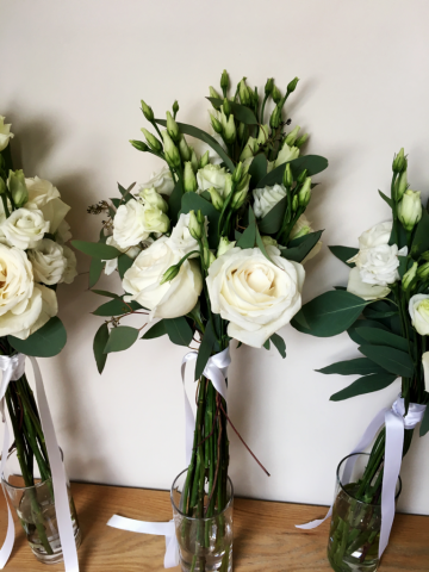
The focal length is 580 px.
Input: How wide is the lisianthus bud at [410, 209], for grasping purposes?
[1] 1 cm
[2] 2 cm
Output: 2
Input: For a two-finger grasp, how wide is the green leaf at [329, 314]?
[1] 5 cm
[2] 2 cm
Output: 1
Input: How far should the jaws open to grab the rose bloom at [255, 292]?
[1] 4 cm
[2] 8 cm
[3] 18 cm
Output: 2
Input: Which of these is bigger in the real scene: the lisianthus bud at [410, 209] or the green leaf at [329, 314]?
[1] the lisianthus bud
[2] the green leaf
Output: 2
